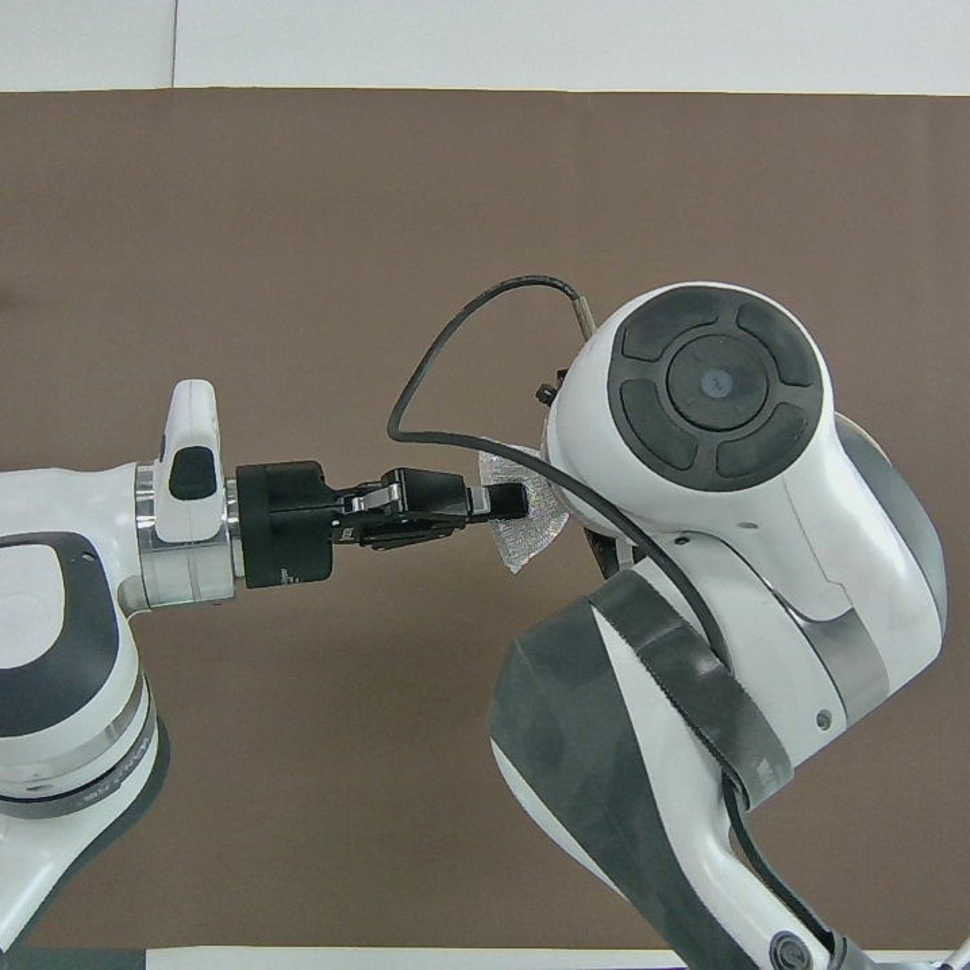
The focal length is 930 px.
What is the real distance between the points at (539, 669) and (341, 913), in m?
0.612
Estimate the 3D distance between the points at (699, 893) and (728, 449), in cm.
14.6
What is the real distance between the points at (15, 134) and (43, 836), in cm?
70.7
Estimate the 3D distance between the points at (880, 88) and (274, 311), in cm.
62.4
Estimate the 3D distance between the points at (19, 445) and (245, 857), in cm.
43.0
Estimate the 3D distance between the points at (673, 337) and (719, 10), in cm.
76.2
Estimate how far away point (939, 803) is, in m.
0.819
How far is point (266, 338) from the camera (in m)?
0.880
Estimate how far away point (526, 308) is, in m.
0.880
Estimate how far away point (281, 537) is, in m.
0.531
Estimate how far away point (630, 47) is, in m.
0.914
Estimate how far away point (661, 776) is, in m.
0.308
